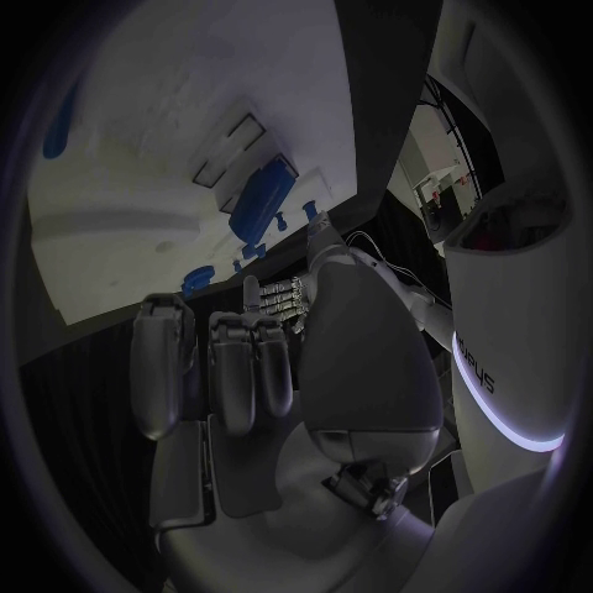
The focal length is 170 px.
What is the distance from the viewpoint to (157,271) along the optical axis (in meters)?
0.168

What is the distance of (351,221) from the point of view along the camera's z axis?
491 mm

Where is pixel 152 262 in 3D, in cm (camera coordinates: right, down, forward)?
(-15.5, -2.9, 14.3)

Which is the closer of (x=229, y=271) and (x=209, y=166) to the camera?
(x=209, y=166)

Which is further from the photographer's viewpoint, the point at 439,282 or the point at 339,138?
the point at 439,282

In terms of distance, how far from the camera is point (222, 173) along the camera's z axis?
0.100 meters

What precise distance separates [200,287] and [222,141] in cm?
25.7

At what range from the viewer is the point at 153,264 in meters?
0.149

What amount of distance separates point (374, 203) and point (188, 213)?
1.477ft

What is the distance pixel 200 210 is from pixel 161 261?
73 millimetres

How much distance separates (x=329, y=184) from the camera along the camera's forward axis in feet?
0.690

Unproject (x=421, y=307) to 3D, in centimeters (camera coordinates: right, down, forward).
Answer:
(40.1, 2.8, 42.3)

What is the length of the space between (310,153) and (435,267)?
4.275 ft

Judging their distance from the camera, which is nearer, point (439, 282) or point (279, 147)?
point (279, 147)

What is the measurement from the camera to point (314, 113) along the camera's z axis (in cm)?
9.5

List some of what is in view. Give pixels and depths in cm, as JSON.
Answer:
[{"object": "blue block", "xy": [261, 197], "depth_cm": 11.5}]

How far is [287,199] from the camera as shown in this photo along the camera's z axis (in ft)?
0.620

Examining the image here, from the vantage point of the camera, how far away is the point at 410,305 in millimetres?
437
